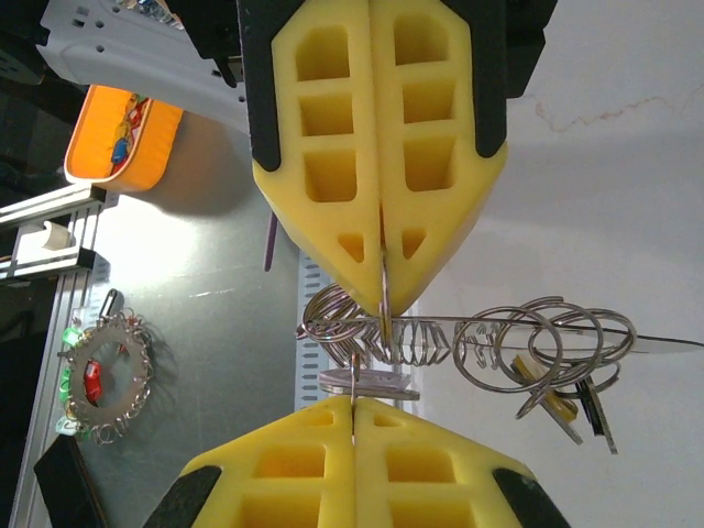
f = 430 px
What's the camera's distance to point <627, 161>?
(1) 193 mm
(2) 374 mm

(2)

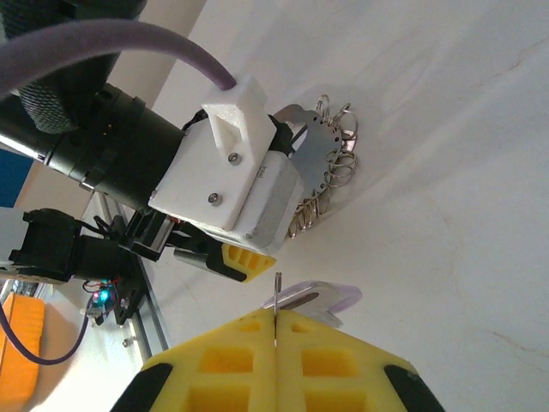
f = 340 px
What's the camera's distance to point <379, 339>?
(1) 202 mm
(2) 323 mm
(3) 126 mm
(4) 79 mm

(1)

